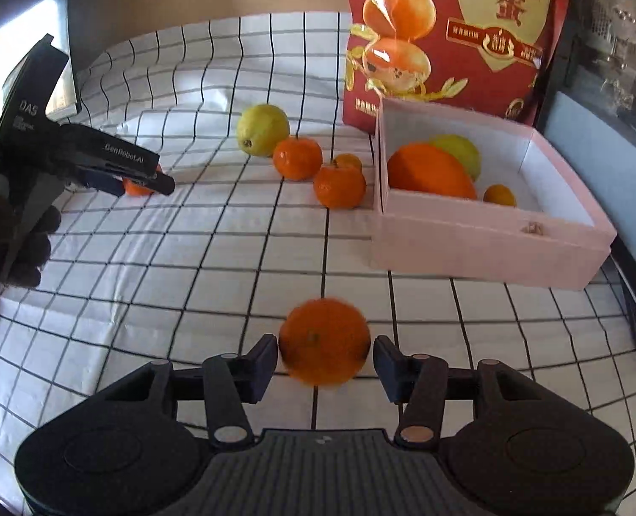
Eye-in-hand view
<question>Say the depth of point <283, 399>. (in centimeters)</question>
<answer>15.8 cm.</answer>
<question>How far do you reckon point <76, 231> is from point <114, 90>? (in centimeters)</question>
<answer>26.8 cm.</answer>
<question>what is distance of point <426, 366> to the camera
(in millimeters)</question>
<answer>86 mm.</answer>
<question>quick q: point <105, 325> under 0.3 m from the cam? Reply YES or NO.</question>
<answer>YES.</answer>
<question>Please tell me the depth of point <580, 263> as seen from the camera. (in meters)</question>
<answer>0.182 m.</answer>
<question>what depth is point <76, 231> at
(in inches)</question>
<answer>10.4 in.</answer>
